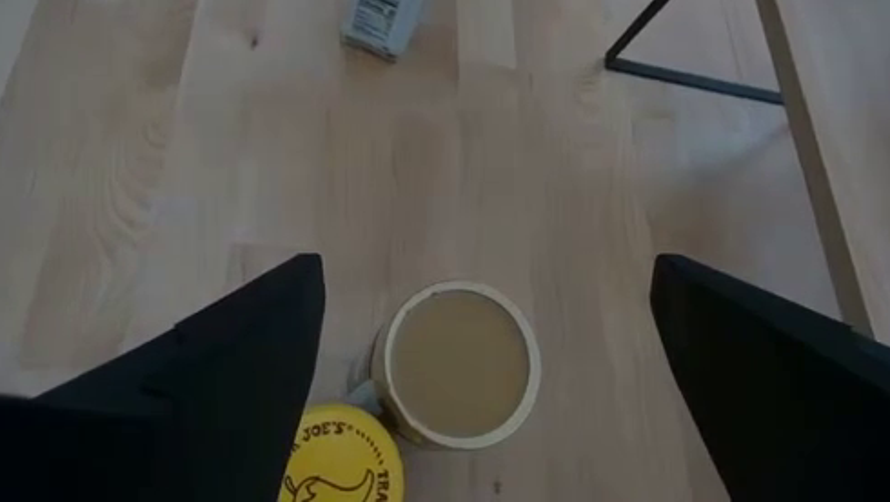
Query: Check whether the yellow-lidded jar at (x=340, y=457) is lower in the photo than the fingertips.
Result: yep
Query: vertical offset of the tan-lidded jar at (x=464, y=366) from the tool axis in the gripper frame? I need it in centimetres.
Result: 8.2 centimetres down
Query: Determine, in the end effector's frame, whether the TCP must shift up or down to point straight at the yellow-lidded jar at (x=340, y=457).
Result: down
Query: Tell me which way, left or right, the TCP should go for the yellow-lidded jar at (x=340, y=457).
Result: left
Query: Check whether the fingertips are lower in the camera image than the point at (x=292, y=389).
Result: nope
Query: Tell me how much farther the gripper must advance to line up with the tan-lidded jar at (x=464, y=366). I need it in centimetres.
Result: approx. 7.8 centimetres
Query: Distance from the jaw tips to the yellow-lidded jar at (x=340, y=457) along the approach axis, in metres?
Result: approx. 0.047 metres
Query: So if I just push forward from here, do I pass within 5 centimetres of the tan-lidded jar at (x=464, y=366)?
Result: nope
